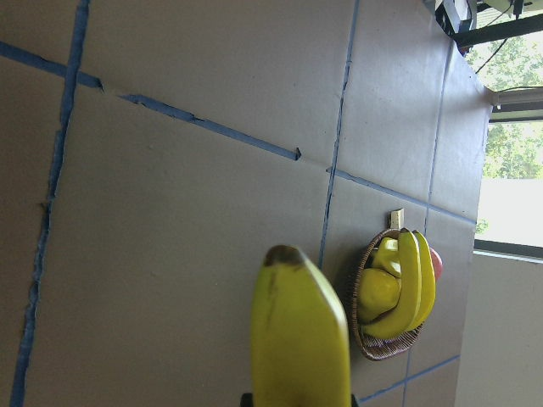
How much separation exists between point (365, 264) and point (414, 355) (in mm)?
390

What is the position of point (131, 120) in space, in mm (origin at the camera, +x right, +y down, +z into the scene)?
(-130, -79, 368)

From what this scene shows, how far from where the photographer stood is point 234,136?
46.2 centimetres

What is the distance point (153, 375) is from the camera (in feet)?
1.326

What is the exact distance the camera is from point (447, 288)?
1.050m

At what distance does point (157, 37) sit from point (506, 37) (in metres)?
0.994

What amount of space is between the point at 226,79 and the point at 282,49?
0.111 metres

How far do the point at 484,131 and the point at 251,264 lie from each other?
1.021 metres

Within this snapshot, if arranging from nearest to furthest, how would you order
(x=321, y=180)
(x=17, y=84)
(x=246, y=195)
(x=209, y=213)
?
(x=17, y=84)
(x=209, y=213)
(x=246, y=195)
(x=321, y=180)

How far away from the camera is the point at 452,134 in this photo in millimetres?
994

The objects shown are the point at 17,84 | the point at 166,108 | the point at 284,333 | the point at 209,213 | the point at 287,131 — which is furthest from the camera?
the point at 287,131

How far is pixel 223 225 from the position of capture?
18.10 inches

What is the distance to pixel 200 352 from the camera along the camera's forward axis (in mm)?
447

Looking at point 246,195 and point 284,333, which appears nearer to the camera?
point 284,333

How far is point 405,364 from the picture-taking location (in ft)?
2.858

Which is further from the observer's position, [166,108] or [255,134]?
[255,134]

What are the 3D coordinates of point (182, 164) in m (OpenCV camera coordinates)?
(-0.093, -0.044, 0.412)

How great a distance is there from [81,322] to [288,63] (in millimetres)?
389

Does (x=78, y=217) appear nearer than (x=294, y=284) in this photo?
No

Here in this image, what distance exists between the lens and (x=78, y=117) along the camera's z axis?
33.3cm

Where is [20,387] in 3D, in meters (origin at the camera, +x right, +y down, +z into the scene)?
(-0.201, 0.146, 0.314)

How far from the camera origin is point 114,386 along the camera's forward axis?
374 millimetres

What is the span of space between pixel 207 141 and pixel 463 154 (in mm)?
873
